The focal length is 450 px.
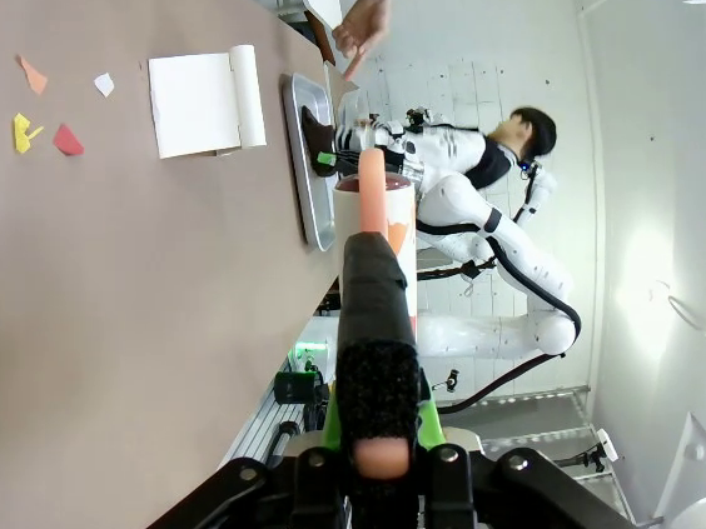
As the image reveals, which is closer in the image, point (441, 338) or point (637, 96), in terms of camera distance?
point (441, 338)

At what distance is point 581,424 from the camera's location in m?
3.650

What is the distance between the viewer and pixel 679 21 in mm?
1821

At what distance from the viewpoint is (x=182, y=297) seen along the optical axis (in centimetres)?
43.5

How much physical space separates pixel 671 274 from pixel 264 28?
279.8 cm

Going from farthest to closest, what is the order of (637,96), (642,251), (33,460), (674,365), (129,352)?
(642,251) → (637,96) → (674,365) → (129,352) → (33,460)

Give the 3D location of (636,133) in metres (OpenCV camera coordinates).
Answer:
(2.020, -0.925, 2.701)

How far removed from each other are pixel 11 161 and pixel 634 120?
11.395 feet

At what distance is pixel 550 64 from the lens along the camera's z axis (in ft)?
11.195

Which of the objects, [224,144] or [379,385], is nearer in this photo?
[379,385]

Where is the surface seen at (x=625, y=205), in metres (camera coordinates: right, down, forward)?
(2.109, -0.447, 3.066)

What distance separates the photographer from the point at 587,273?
12.406 ft

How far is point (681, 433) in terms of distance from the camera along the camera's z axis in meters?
2.165

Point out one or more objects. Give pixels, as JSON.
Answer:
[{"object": "lint roller", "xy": [374, 220]}]

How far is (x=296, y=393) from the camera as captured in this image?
103.3 centimetres

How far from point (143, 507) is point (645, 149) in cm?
332.1

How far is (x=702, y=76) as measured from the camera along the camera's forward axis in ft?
5.729

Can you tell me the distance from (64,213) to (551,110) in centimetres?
398.3
